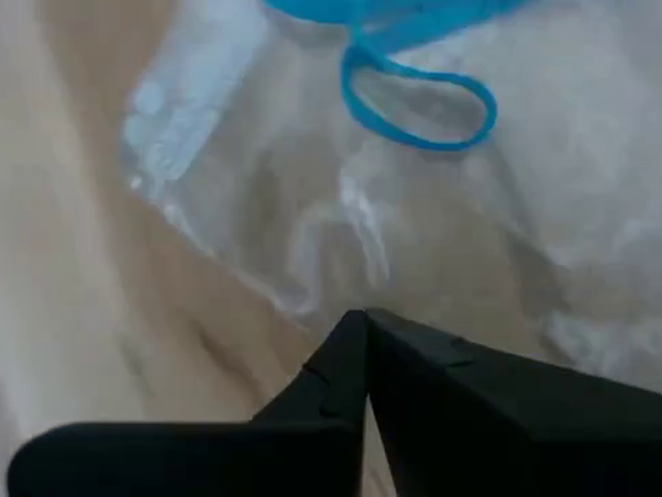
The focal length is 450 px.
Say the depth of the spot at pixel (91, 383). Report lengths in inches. Approx. 4.6 in
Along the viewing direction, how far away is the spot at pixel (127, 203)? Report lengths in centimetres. Approx. 11.3 cm
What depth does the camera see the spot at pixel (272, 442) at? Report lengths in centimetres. Approx. 3.4 cm
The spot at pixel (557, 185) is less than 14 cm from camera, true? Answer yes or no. Yes
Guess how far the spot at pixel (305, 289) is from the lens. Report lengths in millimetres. Approx. 111 mm
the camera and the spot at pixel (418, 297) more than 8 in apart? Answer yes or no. No
